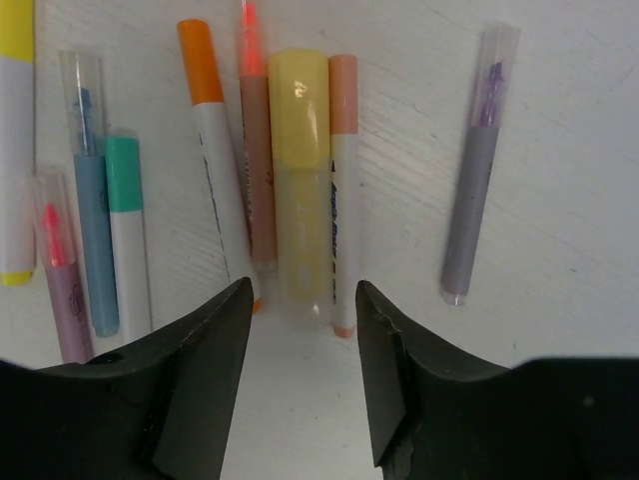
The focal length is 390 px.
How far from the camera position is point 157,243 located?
174 millimetres

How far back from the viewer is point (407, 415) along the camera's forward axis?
66mm

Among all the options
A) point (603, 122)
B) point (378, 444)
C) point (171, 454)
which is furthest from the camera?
point (603, 122)

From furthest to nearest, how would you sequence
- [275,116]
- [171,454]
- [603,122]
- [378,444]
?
[603,122], [275,116], [378,444], [171,454]

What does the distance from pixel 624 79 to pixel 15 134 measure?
257 mm

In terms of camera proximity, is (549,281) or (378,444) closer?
(378,444)

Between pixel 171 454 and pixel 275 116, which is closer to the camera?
pixel 171 454

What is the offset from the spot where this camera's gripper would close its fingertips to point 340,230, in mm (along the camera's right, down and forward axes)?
(16, -23, 22)

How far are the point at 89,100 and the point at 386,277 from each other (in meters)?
0.15

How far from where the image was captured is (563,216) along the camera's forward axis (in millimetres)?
184

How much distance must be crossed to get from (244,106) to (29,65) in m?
0.08

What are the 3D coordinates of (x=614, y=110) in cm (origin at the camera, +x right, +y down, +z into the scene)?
(13.1, -6.0, 17.2)

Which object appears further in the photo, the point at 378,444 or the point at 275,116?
the point at 275,116

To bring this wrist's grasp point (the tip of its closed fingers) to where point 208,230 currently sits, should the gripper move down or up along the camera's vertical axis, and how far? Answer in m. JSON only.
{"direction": "up", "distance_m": 0.023}

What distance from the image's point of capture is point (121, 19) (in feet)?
0.49

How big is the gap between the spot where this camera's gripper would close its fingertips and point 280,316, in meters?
0.04

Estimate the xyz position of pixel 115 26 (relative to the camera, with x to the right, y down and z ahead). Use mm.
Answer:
(-80, -85, 150)

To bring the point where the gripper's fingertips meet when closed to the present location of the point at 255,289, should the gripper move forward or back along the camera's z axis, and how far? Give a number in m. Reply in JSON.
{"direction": "forward", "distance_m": 0.029}

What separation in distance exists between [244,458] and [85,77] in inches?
7.67

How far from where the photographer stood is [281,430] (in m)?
0.20

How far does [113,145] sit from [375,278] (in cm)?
12.6

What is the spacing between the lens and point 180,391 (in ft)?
0.24

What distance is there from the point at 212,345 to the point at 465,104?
0.468ft

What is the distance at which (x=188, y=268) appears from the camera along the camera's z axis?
17.8cm

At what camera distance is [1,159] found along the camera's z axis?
6.15 inches

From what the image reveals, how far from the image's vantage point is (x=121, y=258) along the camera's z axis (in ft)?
0.54

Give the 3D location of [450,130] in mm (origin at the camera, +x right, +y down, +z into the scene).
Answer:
(57, -50, 170)
